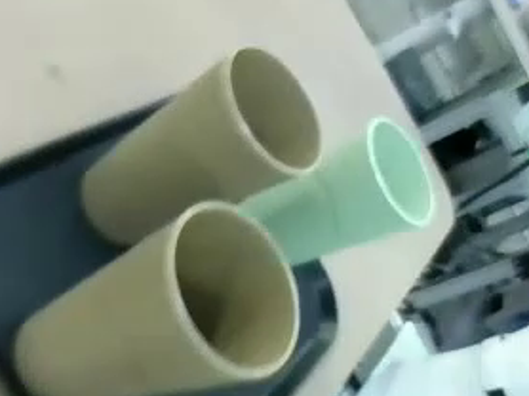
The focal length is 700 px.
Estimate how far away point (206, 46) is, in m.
0.653
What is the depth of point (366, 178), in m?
0.472
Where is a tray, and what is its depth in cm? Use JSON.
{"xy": [16, 242], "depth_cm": 42.0}
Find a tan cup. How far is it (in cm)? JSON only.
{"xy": [236, 136], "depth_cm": 37.5}
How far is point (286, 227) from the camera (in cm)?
52.9
